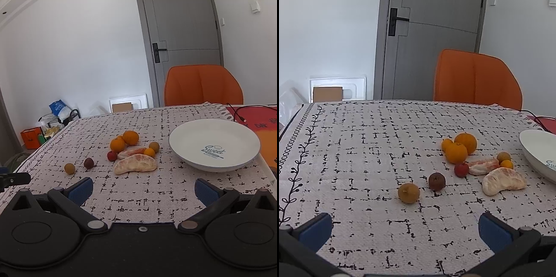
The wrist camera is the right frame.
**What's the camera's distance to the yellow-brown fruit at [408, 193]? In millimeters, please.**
about 279 millimeters

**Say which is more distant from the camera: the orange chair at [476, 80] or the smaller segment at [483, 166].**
the orange chair

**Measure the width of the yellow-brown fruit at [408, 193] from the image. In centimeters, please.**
about 2.9 centimeters

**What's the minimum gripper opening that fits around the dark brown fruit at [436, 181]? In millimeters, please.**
about 26 millimeters

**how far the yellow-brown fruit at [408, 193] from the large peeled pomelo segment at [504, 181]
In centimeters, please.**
about 15.6 centimeters

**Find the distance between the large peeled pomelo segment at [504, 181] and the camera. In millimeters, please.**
about 325 millimeters

